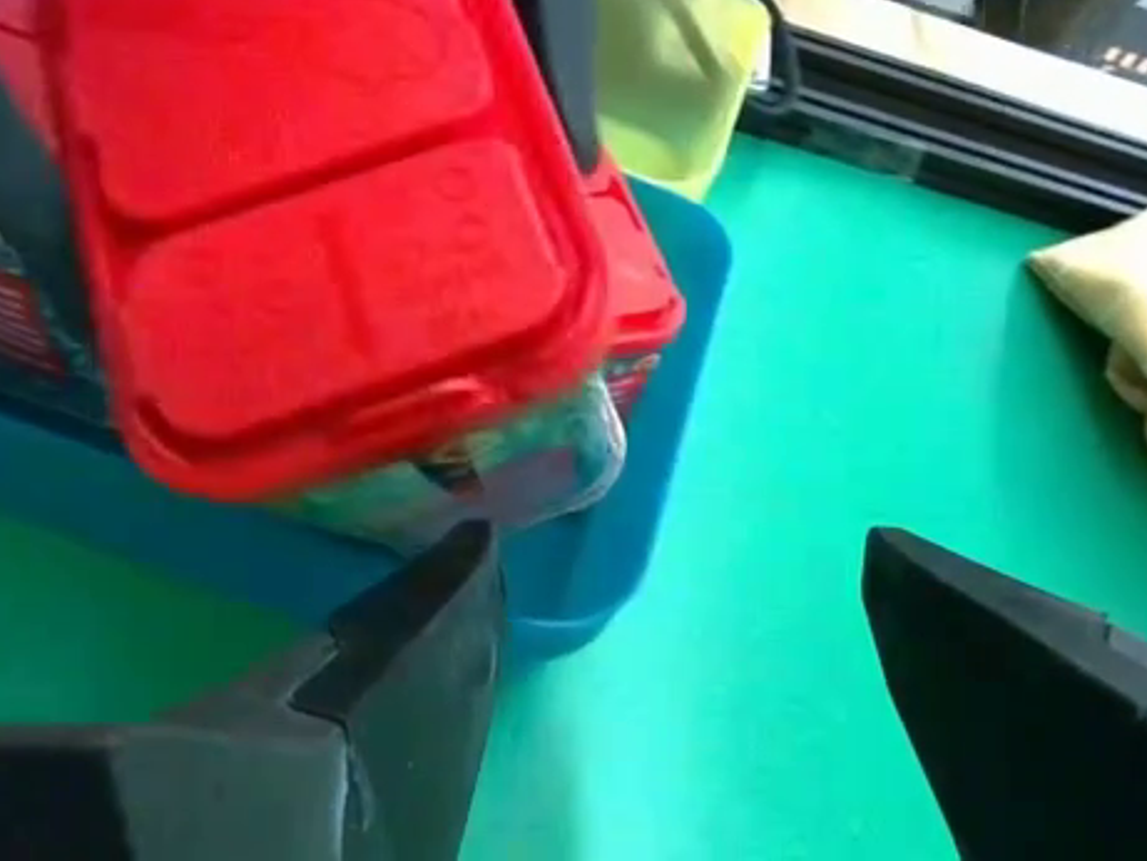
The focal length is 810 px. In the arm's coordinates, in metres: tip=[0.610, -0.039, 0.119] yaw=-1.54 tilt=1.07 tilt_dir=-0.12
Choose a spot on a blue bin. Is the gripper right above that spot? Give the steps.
Blue bin: at (95, 508)
Going straight down, the gripper lands at: (542, 772)
Offset right in the image ≈ -0.104 m
Offset up in the image ≈ 0.036 m
Image right, in the arm's axes = (cos(yaw), sin(yaw)) = (cos(-1.54), sin(-1.54)) = (0.031, -1.000)
Image up, in the arm's axes = (-sin(yaw), cos(yaw)) = (1.000, 0.031)
Move = offset right × image right + offset up × image up = -0.104 × (0.031, -1.000) + 0.036 × (1.000, 0.031) = (0.033, 0.105) m
Goal = tip + move = (0.610, -0.039) + (0.033, 0.105) = (0.643, 0.066) m
Length of the move = √(0.033² + 0.105²) = 0.110 m
Lined up (within 0.02 m)? 0.110 ≥ 0.02, so no
